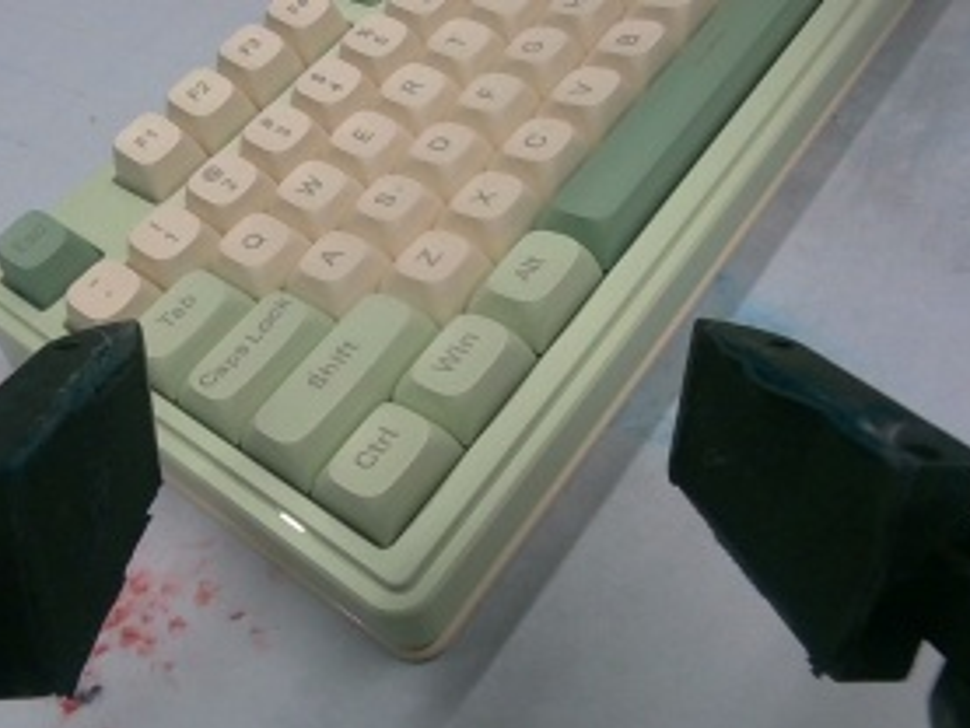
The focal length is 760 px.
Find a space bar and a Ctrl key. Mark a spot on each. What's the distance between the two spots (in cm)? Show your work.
Space bar: pixel (667, 131), depth ≈ 15.7 cm
Ctrl key: pixel (390, 474), depth ≈ 12.8 cm
Difference across the image ≈ 9.0 cm
Depth difference = 15.7 - 12.8 = 2.9 cm
Distance = √(difference across the image² + depth difference²) = √(9.0² + 2.9²) = 9.5 cm
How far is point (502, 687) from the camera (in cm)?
13.2
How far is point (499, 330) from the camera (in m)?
0.14
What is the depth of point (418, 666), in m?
0.14
